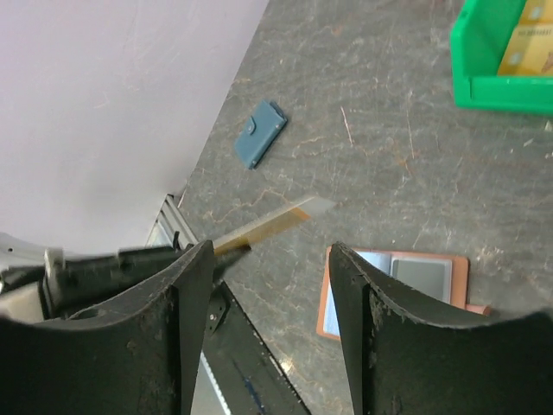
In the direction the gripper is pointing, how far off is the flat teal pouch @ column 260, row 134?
Around 0.376 m forward.
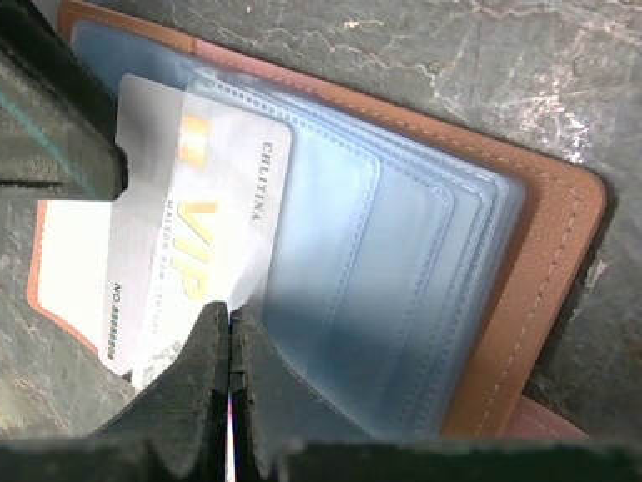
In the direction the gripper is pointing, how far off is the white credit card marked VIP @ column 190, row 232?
Around 0.021 m forward.
